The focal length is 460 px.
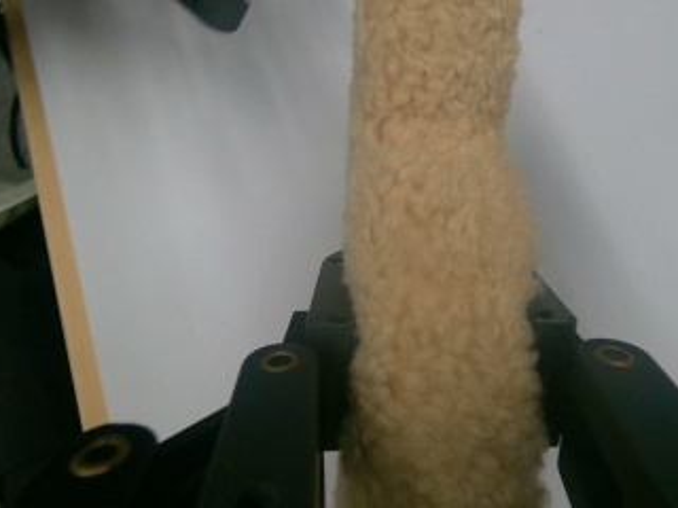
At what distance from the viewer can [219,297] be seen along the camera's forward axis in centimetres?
25.5

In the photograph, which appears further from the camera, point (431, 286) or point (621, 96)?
point (621, 96)

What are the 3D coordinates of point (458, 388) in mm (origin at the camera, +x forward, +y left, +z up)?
(76, -20, -23)

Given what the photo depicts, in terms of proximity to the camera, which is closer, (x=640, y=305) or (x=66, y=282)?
(x=640, y=305)

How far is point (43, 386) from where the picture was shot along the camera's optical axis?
0.296 meters

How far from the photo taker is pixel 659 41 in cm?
25.5

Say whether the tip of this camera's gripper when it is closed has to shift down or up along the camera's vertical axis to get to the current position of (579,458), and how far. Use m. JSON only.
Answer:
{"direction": "down", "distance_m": 0.026}

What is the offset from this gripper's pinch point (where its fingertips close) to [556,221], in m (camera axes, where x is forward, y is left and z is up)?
(0.132, -0.100, 0.024)

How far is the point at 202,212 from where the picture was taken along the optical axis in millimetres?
266

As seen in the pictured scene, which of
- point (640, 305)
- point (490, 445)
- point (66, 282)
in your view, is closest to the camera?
point (490, 445)

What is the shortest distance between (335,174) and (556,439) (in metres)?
0.203

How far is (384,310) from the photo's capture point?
0.081 m

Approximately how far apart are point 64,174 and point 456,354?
0.911ft

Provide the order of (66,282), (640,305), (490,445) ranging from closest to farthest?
(490,445)
(640,305)
(66,282)

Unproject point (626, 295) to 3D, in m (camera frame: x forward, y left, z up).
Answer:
(0.231, -0.153, -0.022)

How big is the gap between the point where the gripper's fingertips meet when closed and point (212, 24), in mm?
158

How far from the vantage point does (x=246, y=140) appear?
10.73 inches

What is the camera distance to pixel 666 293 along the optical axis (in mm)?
229

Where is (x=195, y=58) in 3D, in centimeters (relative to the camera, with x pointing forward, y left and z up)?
(28.7, 8.6, 11.9)

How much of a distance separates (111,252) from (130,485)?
0.237 metres

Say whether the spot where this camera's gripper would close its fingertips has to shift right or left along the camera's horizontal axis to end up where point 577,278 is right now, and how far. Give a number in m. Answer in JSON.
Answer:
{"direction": "right", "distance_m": 0.109}

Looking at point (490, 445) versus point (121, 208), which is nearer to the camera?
point (490, 445)

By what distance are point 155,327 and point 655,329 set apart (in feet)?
0.870

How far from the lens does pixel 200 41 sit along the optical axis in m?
0.289

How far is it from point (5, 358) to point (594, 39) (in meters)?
0.410

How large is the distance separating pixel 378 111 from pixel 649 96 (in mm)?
245

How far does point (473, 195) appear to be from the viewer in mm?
84
